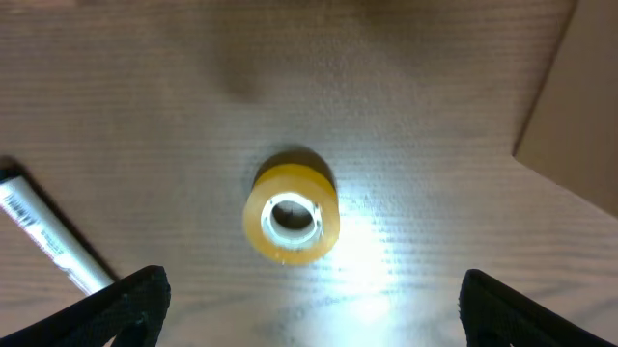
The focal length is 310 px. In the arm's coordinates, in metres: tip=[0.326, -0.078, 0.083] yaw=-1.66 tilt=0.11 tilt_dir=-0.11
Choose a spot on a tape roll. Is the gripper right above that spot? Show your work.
Tape roll: at (293, 183)
Spot straight below the gripper: (310, 190)
Error right in the image ≈ -0.008 m
Error up in the image ≈ 0.003 m
Image right, in the arm's axes = (cos(yaw), sin(yaw)) = (cos(-1.66), sin(-1.66)) = (-0.089, -0.996)
Image up, in the arm's axes = (-sin(yaw), cos(yaw)) = (0.996, -0.089)
Move = error right × image right + error up × image up = -0.008 × (-0.089, -0.996) + 0.003 × (0.996, -0.089) = (0.004, 0.008) m
Target = tip + move = (0.326, -0.078) + (0.004, 0.008) = (0.330, -0.070) m
Length of the move = √(0.004² + 0.008²) = 0.009 m
Lined up (within 0.02 m)? 0.009 < 0.02, so yes
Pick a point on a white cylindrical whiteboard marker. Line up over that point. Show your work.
White cylindrical whiteboard marker: at (22, 203)
Spot straight below the gripper: (310, 190)
Error right in the image ≈ -0.165 m
Error up in the image ≈ -0.014 m
Image right, in the arm's axes = (cos(yaw), sin(yaw)) = (cos(-1.66), sin(-1.66)) = (-0.089, -0.996)
Image up, in the arm's axes = (-sin(yaw), cos(yaw)) = (0.996, -0.089)
Move = error right × image right + error up × image up = -0.165 × (-0.089, -0.996) + (-0.014) × (0.996, -0.089) = (0.001, 0.166) m
Target = tip + move = (0.326, -0.078) + (0.001, 0.166) = (0.327, 0.088) m
Length of the move = √(0.001² + 0.166²) = 0.166 m
Lined up before the move (within 0.02 m)? 0.166 ≥ 0.02, so no
